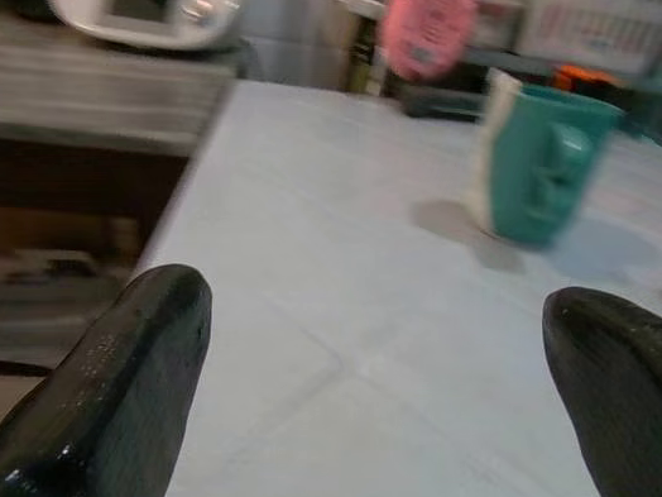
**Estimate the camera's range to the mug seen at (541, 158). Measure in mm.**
306 millimeters

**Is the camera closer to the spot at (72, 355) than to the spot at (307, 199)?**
Yes

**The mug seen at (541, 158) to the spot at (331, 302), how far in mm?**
157 millimeters

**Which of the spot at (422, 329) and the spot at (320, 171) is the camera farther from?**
The spot at (320, 171)

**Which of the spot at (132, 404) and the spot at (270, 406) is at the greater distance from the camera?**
The spot at (270, 406)

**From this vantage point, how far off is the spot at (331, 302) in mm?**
260 millimeters

